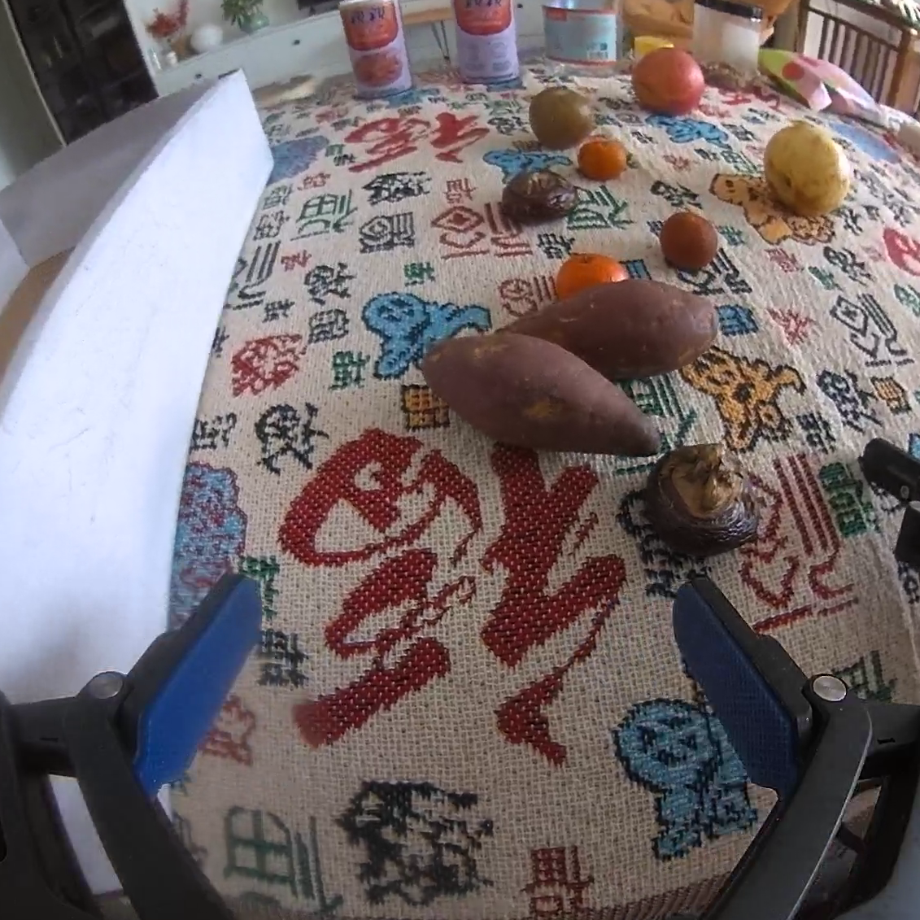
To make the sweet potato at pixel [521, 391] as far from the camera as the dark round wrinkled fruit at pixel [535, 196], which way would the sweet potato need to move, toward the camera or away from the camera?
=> Away from the camera
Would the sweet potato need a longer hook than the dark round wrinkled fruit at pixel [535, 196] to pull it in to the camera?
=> No
